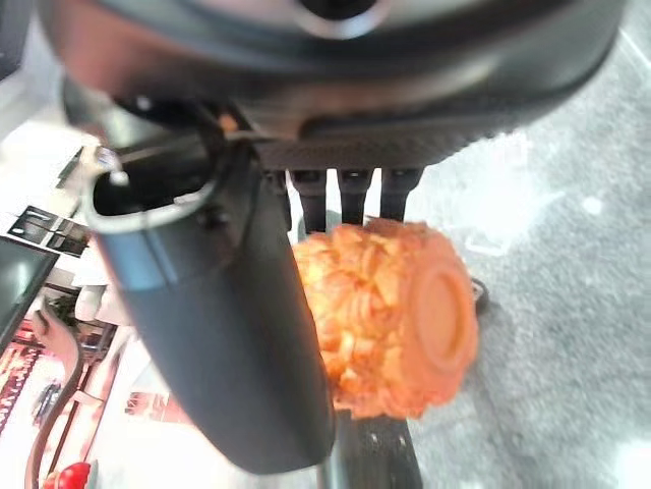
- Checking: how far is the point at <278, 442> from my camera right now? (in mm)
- roughly 63 mm
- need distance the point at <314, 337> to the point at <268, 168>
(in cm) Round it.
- roughly 4 cm
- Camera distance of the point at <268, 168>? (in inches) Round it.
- roughly 3 in
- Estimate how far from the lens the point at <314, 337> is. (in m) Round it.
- roughly 0.07 m
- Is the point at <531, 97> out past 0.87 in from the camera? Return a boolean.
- true
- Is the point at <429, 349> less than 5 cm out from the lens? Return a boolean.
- false
